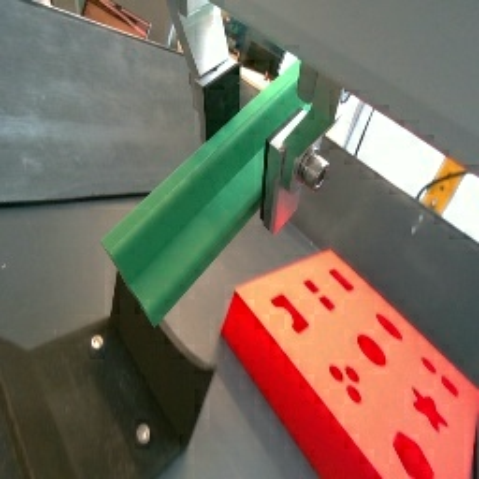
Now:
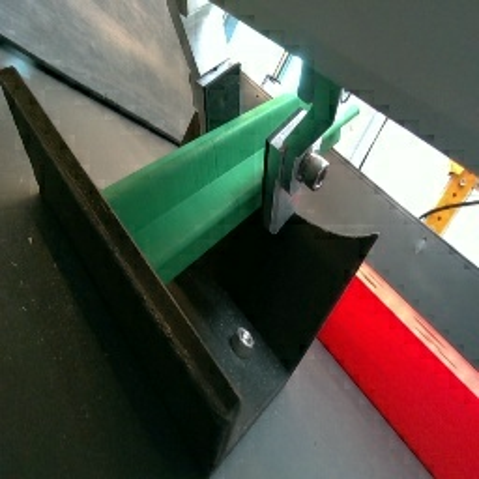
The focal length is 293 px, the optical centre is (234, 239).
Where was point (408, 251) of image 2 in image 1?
[407, 234]
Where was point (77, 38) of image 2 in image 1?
[64, 163]
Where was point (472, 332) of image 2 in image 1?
[474, 312]
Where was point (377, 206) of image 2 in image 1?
[373, 192]
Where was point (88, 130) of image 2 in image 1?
[73, 253]
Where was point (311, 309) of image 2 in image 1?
[189, 412]
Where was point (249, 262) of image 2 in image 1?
[158, 372]
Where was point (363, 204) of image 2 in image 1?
[360, 192]
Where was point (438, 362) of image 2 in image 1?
[329, 413]
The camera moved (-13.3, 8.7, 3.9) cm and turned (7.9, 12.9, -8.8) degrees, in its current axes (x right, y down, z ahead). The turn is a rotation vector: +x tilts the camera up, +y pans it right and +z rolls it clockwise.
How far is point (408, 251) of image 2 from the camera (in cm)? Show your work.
Same point in image 1: (407, 234)
Lens distortion: small
With the camera's turn undone = (407, 234) rotated by (-7.9, -12.9, 8.8) degrees = (325, 293)
Parallax in x = 325 − 408 = -83 px
Pixels from centre = 325 − 234 = 91 px
Depth = (focal length × move right − pixels from centre × move ahead) / parallax = (293 × (-13.3) − 91 × 3.9) / (-83) = (-3896.9 − 354.9) / (-83) = -4251.8 / (-83) = 51.2 cm
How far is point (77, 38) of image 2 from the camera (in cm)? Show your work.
Same point in image 1: (64, 163)
Lens distortion: small, but non-square pixels can throw off triangulation
Depth by eye ≈ 29.3 cm
